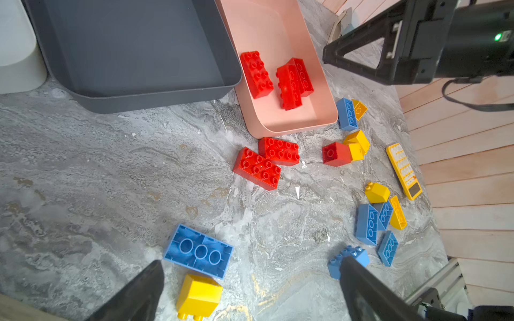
- left or right: the upside-down blue lego near (198, 252) position relative to gripper in the image?
- Left
- The yellow lego near (198, 296) stays still: does the gripper need to go right to line up with it? Reply YES or NO.
- NO
- which vertical way in the frame should the gripper move to stay clear of the yellow lego near (198, 296)?
- Up
